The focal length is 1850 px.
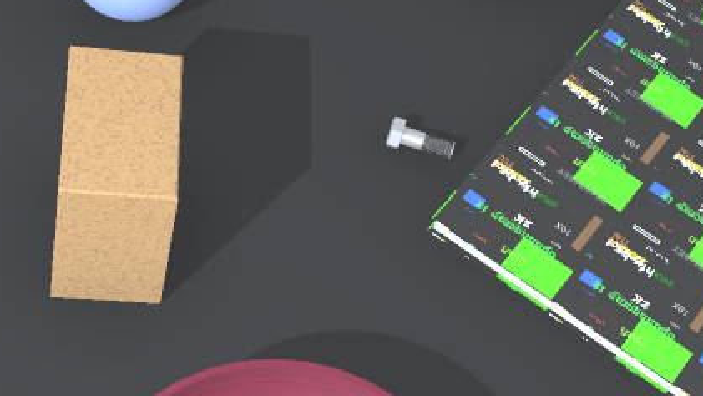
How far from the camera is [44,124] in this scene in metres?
0.787

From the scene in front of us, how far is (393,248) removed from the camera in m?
0.782

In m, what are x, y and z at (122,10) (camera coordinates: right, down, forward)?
(-0.097, -0.080, 0.797)

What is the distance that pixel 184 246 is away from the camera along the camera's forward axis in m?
0.765

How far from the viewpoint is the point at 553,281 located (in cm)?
77.4

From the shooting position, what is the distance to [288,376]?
696 mm

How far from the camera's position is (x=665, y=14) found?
87.0 cm

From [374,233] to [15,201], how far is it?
0.486ft

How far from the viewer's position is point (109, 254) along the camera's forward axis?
0.716 meters

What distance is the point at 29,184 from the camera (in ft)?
2.524

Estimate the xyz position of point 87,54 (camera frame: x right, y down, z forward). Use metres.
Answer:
(-0.101, -0.055, 0.715)
